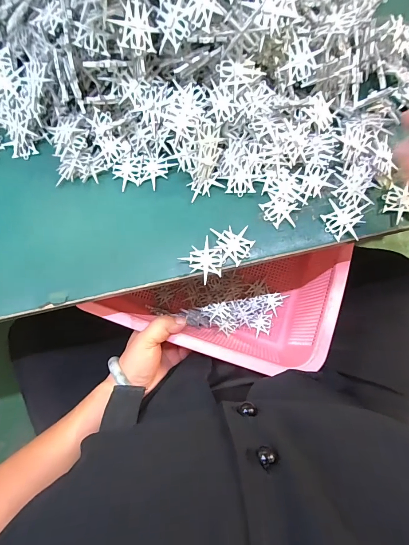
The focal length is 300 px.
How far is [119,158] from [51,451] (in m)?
0.272

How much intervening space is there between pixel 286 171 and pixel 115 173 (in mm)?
161

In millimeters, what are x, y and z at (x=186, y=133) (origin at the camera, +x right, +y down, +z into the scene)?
(-16, -119, 257)

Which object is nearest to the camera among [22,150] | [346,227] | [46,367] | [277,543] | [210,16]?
[277,543]

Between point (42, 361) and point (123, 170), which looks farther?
point (42, 361)

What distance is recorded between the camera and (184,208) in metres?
0.286

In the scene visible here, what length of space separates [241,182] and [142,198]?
0.316ft

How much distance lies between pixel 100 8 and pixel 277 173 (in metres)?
0.183

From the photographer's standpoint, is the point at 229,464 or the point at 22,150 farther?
the point at 22,150

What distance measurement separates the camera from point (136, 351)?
30.6 centimetres

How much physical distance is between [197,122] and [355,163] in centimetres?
14.4

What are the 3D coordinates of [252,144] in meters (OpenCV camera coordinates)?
(0.043, -0.114, 0.267)

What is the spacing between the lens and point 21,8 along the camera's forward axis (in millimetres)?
260

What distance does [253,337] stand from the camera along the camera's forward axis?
38.4cm

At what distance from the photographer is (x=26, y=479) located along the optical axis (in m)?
0.246

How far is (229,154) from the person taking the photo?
269 millimetres

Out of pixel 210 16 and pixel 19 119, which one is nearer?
pixel 210 16

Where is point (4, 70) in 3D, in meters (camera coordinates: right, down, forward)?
(-0.189, -0.191, 0.283)

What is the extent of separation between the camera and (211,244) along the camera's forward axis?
0.275 meters

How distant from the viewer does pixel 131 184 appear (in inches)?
11.38

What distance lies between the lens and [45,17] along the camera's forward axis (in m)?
0.256

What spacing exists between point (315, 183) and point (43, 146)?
27.0 cm

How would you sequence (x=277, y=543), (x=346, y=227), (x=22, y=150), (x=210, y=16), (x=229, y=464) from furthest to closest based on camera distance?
1. (x=22, y=150)
2. (x=346, y=227)
3. (x=210, y=16)
4. (x=229, y=464)
5. (x=277, y=543)
